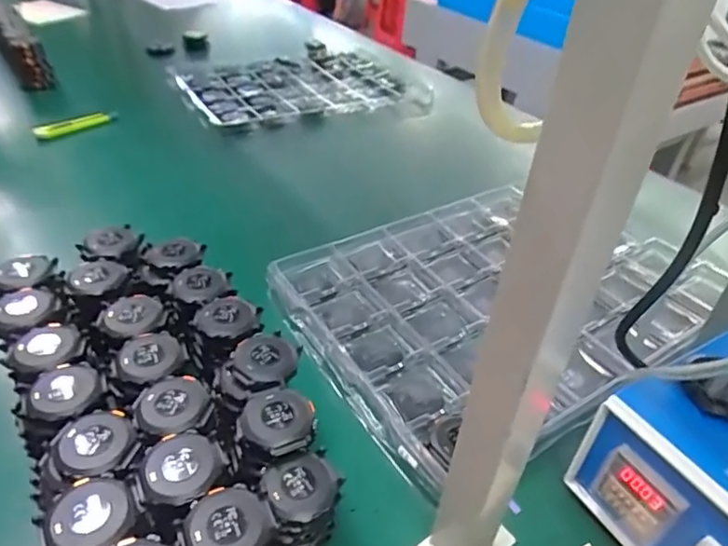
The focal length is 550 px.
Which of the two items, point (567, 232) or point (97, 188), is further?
point (97, 188)

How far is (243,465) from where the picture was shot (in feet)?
1.258

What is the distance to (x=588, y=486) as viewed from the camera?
396 mm

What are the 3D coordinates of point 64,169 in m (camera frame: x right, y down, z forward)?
(-0.583, -0.203, 1.072)

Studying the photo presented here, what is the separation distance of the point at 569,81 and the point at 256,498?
0.279m

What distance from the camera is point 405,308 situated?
560 millimetres

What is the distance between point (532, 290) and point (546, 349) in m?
0.034

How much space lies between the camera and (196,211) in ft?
4.047

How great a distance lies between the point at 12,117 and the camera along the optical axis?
1120 millimetres

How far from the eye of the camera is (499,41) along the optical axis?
6.23 inches

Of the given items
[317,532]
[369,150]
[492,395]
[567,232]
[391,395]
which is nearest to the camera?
[567,232]

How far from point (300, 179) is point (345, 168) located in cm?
9.8

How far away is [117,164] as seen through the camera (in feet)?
3.442

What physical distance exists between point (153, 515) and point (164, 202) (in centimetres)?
98.6

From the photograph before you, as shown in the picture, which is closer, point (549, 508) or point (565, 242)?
point (565, 242)

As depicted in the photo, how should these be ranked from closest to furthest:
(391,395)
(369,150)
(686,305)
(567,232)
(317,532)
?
(567,232), (317,532), (391,395), (686,305), (369,150)

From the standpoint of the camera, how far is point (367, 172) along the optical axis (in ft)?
3.980

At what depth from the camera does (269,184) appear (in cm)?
115.1

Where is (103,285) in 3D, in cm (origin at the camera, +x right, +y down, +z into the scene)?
(-22.4, 1.1, 47.2)

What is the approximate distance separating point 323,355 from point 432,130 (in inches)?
29.64

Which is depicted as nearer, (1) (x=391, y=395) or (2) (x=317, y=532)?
(2) (x=317, y=532)

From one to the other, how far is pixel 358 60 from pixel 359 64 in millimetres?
22

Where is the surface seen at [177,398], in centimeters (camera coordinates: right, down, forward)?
(-12.9, 8.6, 38.0)
